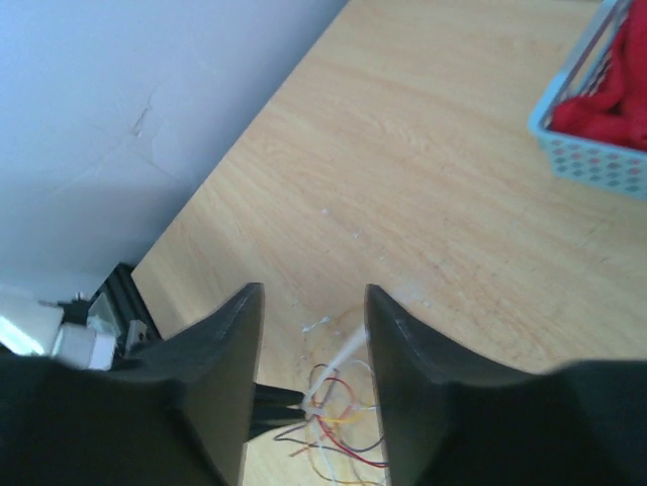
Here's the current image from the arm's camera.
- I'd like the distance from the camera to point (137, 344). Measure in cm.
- Approximately 24.8 cm
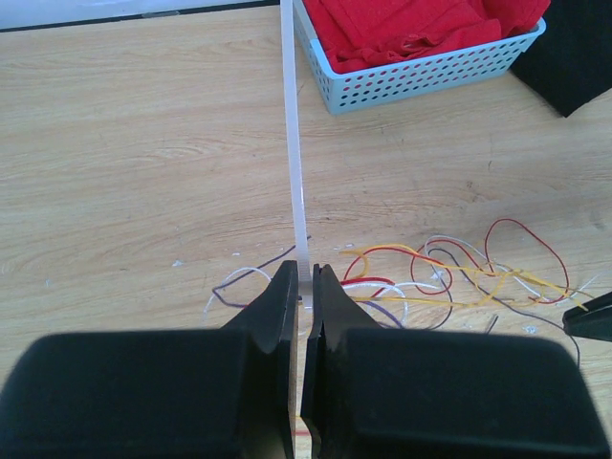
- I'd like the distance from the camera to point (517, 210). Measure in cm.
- Approximately 46.4 cm
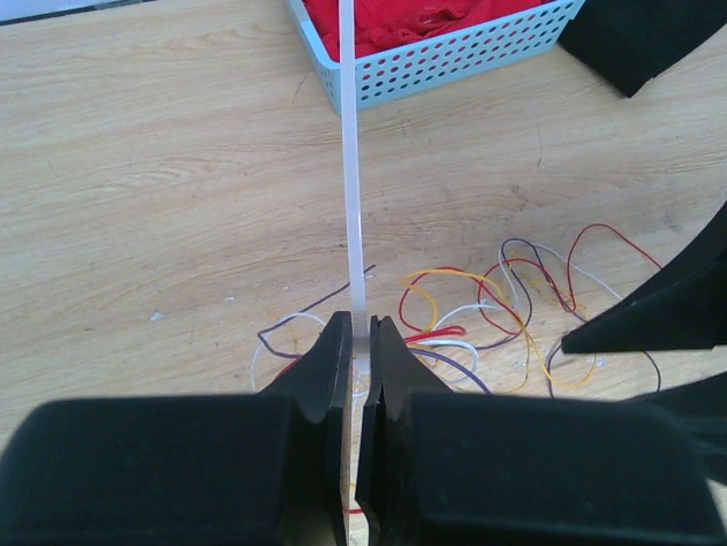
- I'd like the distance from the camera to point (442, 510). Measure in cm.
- Approximately 2.9 cm
